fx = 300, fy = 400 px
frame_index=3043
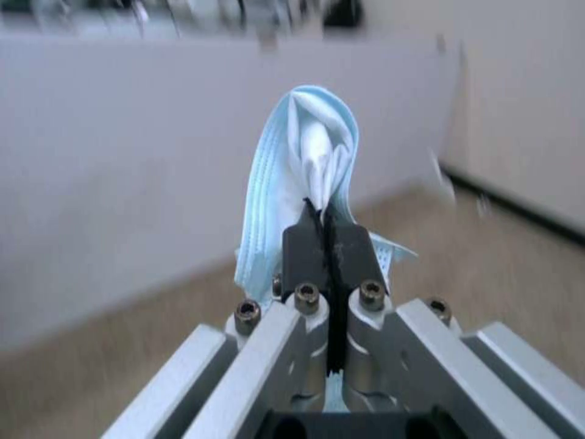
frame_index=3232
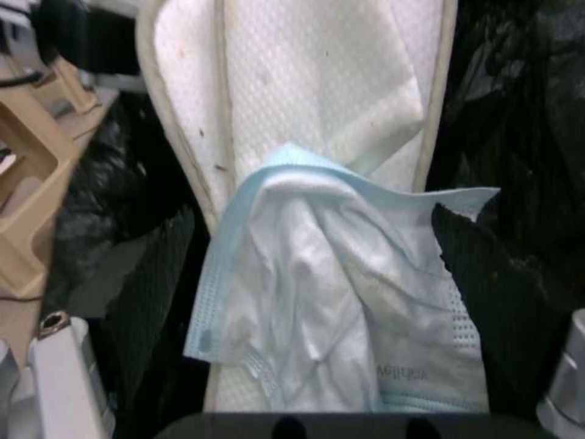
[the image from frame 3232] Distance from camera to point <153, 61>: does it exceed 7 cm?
yes

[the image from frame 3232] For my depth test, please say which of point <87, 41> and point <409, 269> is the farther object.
point <87, 41>

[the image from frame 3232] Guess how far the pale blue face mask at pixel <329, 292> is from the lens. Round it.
~13 cm

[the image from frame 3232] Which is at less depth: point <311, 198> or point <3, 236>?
point <311, 198>

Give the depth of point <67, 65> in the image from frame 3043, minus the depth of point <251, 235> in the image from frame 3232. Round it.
31 cm

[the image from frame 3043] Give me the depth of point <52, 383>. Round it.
~49 cm

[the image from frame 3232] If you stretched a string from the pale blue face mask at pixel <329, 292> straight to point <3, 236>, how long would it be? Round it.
~108 cm

